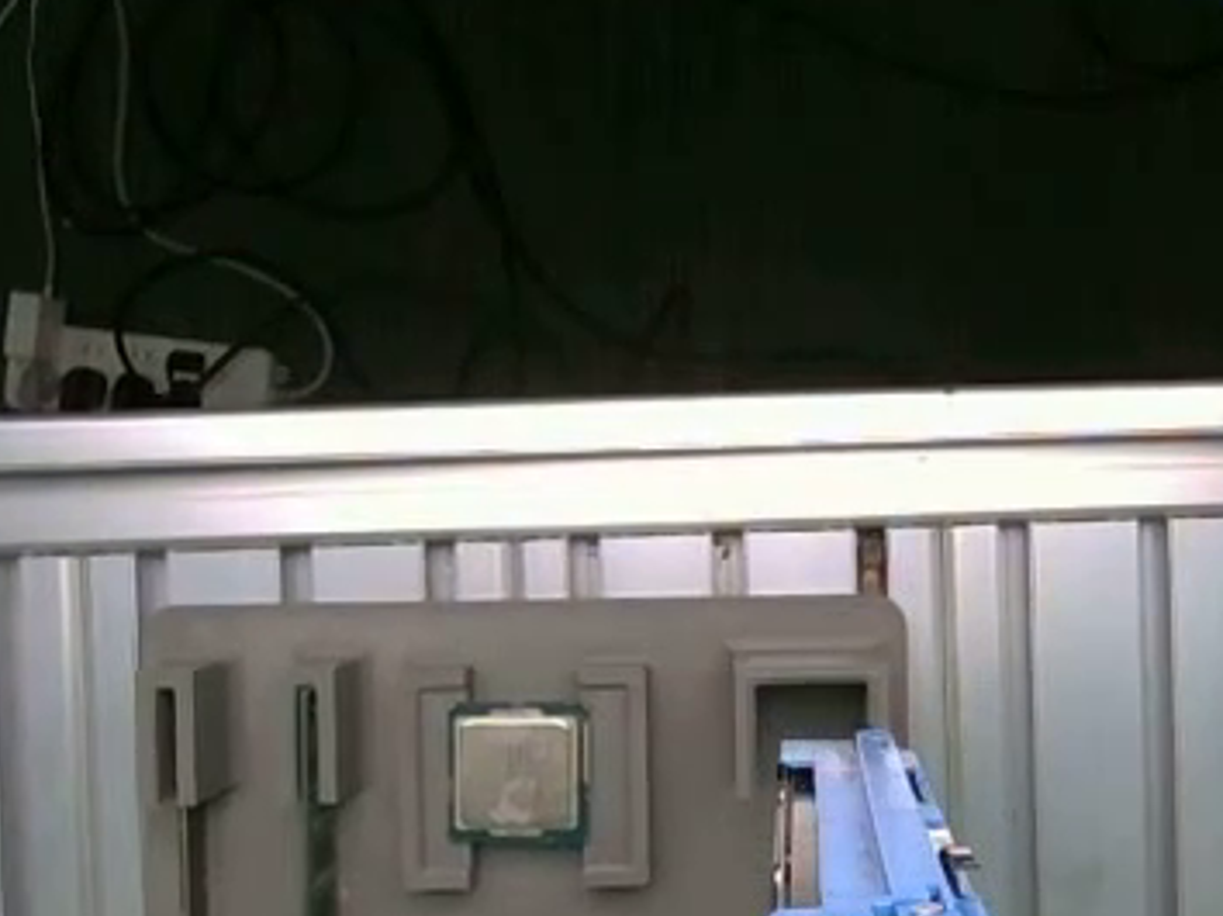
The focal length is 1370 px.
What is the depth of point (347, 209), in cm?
120.6
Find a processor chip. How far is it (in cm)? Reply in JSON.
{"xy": [516, 755], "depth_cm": 36.0}
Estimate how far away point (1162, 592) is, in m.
0.388
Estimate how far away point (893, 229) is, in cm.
121.8
